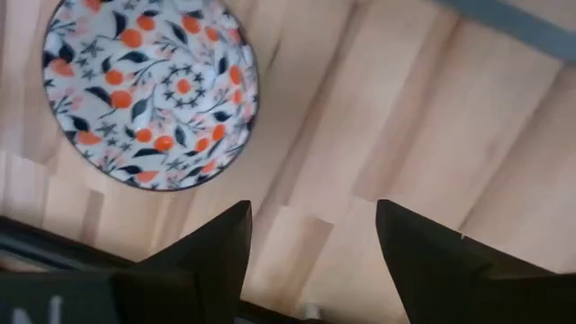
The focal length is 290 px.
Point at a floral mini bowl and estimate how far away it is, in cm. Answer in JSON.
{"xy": [150, 73], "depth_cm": 19.3}
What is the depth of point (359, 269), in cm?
24.5
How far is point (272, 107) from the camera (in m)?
0.210
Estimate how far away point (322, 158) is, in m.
0.220
